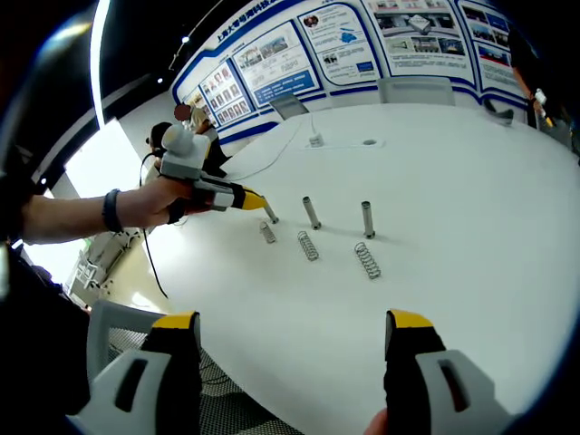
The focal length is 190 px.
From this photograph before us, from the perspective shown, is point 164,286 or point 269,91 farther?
point 269,91

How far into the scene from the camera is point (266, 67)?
189.8cm

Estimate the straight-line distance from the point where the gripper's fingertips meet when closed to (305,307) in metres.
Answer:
0.10

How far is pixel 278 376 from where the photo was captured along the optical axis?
0.521 feet

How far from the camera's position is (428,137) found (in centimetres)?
39.6

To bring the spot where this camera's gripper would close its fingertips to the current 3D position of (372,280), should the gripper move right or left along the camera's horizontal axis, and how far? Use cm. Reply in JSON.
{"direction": "right", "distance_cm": 8.9}

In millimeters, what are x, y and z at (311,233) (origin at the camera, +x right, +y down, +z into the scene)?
(28, 14, 305)

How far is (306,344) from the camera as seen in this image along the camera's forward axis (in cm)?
17.9

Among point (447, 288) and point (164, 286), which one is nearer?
point (447, 288)

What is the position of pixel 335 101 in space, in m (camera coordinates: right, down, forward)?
(0.505, -1.473, 1.912)

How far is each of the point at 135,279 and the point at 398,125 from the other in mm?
3270

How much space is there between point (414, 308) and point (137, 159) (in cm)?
464.0

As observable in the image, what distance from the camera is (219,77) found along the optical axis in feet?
7.54

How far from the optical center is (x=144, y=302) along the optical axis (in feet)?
5.17

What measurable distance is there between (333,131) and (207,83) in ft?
11.03

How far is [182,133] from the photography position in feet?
0.66

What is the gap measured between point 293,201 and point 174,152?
0.810 feet

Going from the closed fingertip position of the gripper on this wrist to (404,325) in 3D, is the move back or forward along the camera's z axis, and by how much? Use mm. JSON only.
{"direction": "back", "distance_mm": 48}

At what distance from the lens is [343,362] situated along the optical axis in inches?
5.95

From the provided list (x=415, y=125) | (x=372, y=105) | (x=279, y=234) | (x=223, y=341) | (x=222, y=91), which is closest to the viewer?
(x=223, y=341)

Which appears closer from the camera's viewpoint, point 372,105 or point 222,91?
point 372,105

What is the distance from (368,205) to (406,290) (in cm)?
11.3

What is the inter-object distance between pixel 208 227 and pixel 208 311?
0.814 ft

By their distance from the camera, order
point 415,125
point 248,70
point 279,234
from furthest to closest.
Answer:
point 248,70 → point 415,125 → point 279,234

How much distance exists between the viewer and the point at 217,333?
0.735 ft

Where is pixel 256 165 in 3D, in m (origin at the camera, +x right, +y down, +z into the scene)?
(-0.130, -0.209, 0.643)

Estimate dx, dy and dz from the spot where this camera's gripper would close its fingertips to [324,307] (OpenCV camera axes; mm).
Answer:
(32, 35, 80)
